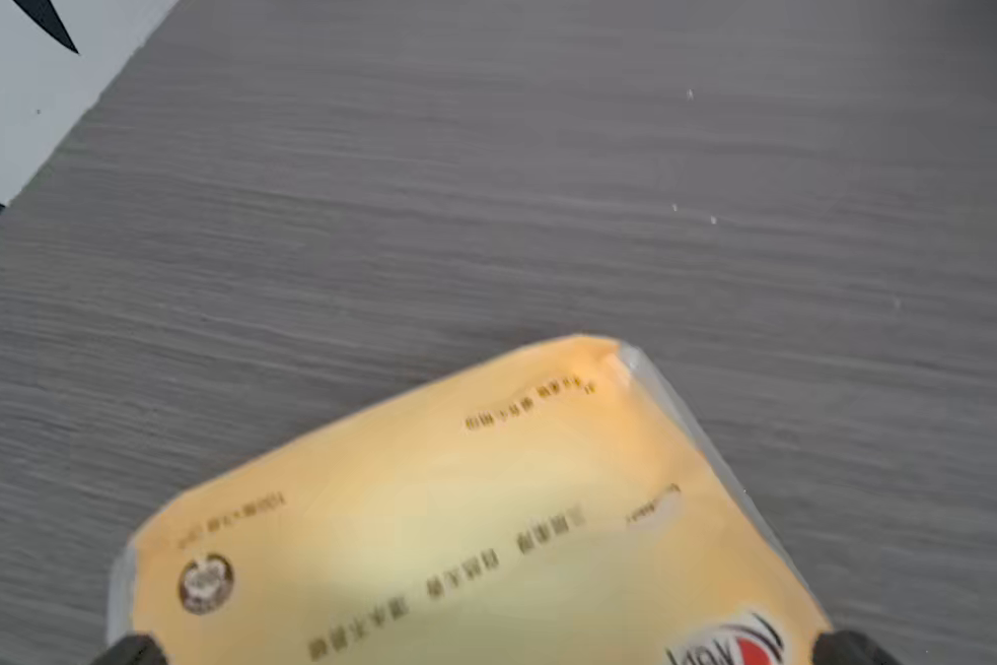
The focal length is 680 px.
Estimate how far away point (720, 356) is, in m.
0.218
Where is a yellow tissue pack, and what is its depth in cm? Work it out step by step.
Location: (483, 619)
Opposite edges: (112, 629), (823, 629)
Size in the image = 823 - 112 = 711 px
Real size ≈ 13.9 cm
Distance from the camera = focal length · real size / size in the image = 680 · 13.9 / 711 = 13.3 cm
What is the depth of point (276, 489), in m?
0.151
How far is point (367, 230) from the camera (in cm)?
26.0
